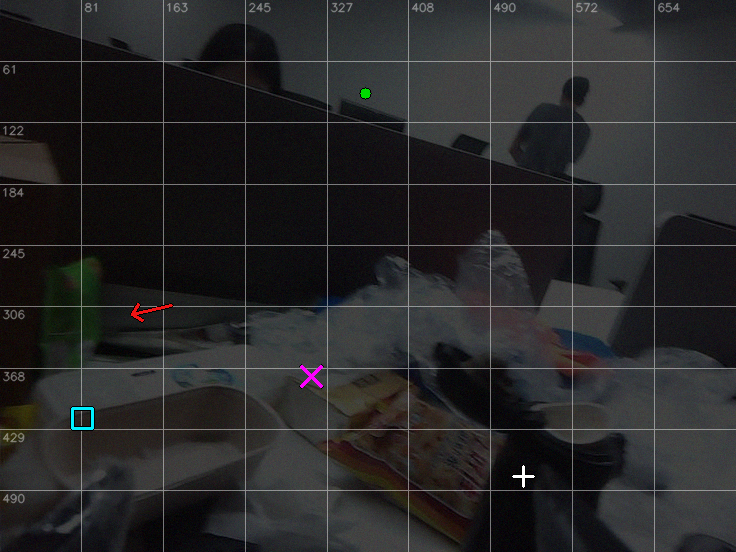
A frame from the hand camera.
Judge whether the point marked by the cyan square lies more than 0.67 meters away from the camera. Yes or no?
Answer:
no
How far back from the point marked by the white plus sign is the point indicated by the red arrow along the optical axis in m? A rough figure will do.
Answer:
Around 0.42 meters, I think.
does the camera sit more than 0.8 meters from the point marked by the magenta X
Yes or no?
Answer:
no
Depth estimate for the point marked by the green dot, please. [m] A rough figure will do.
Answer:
Estimated at 3.90 meters.
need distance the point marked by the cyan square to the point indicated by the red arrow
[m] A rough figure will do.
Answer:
I'd say 0.30 meters.
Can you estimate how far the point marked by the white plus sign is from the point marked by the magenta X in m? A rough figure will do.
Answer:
Close to 0.34 meters.
